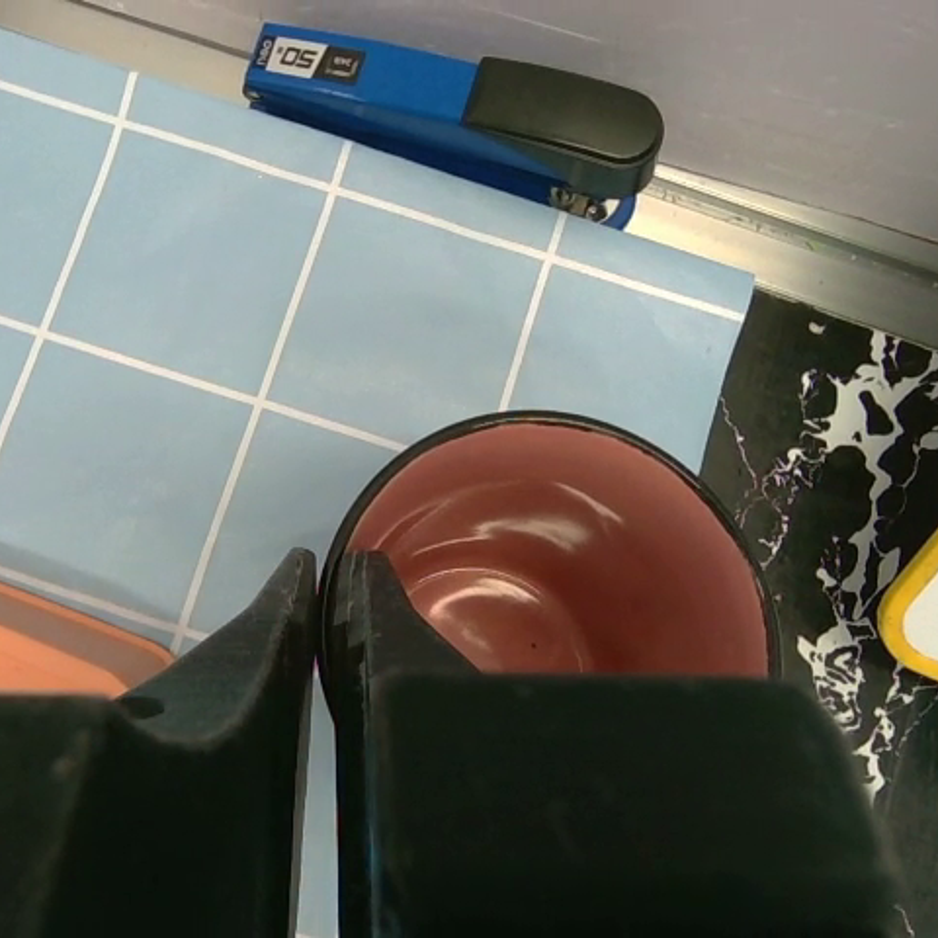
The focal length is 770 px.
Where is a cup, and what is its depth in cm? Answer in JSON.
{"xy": [569, 569], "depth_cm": 17.9}
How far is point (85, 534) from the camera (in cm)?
26.2
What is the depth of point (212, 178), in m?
0.277
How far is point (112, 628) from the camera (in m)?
0.254
